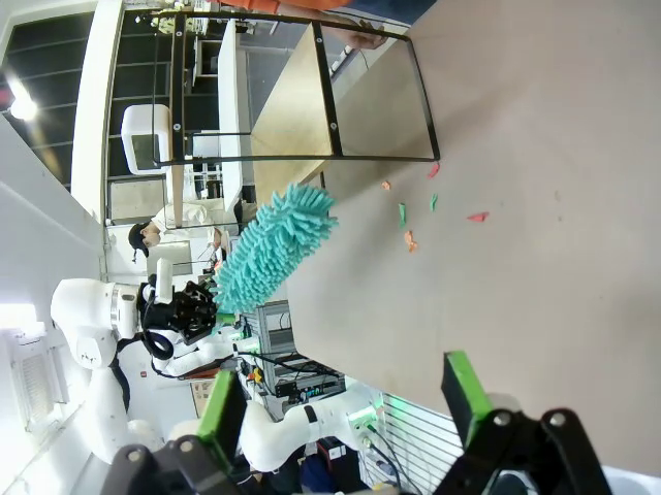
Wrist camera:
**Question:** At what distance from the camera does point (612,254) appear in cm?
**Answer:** 27.0 centimeters

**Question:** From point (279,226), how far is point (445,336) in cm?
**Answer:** 28.4 centimeters

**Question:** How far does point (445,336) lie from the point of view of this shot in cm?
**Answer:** 51.1 centimeters

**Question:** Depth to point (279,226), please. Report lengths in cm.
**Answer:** 50.7 centimeters

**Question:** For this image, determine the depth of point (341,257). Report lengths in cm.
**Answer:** 80.5 centimeters

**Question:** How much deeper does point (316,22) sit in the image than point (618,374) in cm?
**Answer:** 16.5 centimeters

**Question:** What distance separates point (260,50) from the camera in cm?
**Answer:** 193.6 centimeters

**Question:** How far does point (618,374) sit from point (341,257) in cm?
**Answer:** 60.5 centimeters

